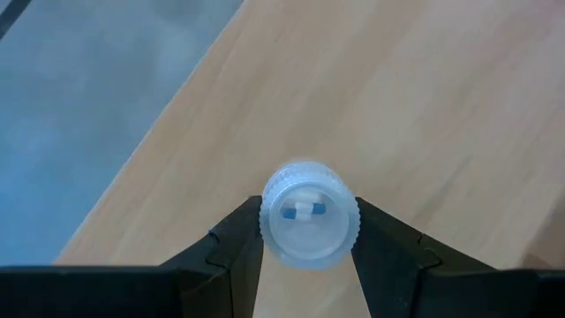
Q: How far does the camera sit from the spot at <387, 91> (millimeters)?
A: around 151 millimeters
Q: How far away from the viewer does the whitish bottle @ <308, 215> sit (millimeters)?
A: around 87 millimeters
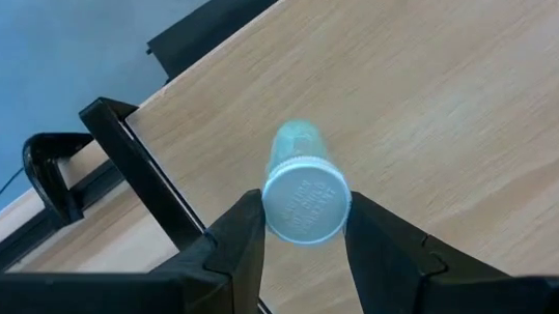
Q: How far does the camera sit from the spot at <345, 194> (millimeters)?
A: around 96 millimeters
Q: How far away from the viewer does the pale bottle @ <302, 191> sit (millimeters)?
A: around 97 millimeters
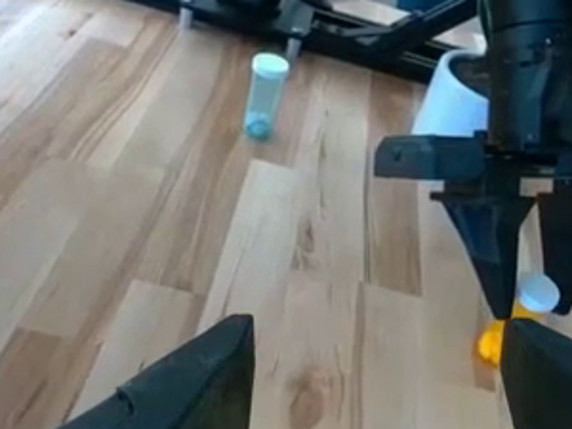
Q: How far does the camera sit from the pale green bottle @ <267, 96> (millimeters)?
A: around 475 millimeters
Q: How far away from the viewer does the spot at <216, 292> sit (millimeters)?
A: around 369 millimeters
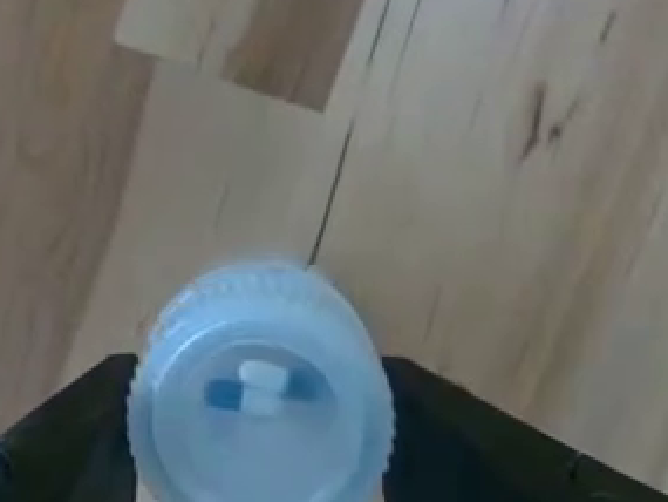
Q: How far does the camera sit from the spot at <556, 266> (millimeters)?
A: around 149 millimeters
Q: How far away from the viewer does the spot at <434, 71> sit (millimeters)?
A: around 147 millimeters
